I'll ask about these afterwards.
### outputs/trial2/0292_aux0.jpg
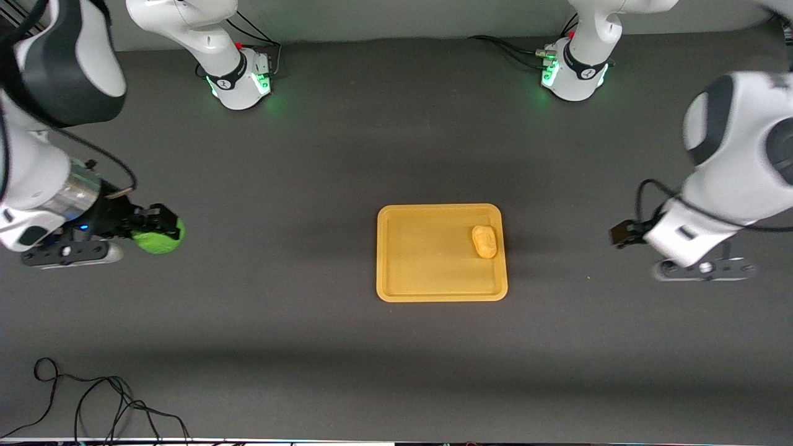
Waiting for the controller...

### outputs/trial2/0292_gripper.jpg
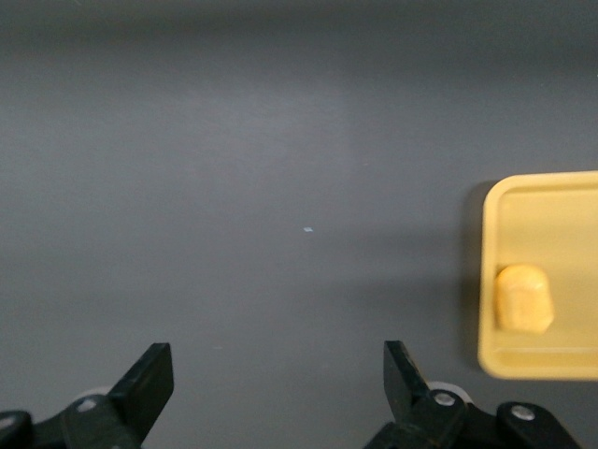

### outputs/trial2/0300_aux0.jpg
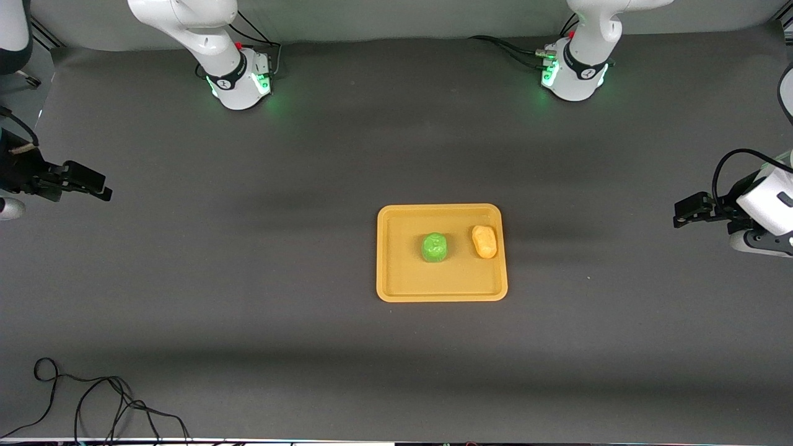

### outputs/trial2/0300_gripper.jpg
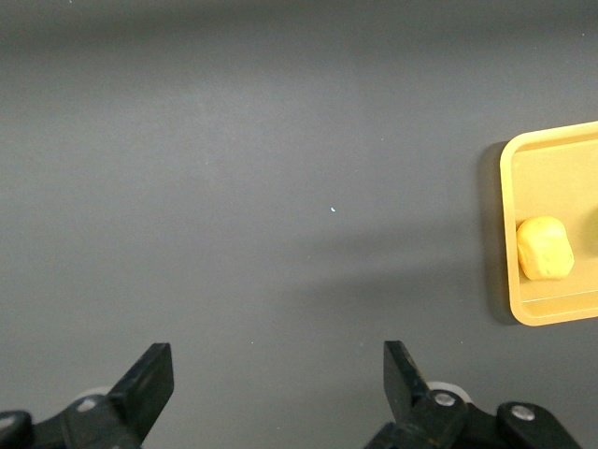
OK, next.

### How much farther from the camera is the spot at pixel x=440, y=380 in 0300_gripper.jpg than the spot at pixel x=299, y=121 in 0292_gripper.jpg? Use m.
0.073

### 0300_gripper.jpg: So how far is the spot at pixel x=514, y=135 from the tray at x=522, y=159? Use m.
0.035

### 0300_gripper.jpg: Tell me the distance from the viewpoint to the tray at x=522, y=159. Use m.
0.491

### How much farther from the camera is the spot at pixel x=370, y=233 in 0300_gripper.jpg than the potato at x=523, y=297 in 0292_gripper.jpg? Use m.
0.074

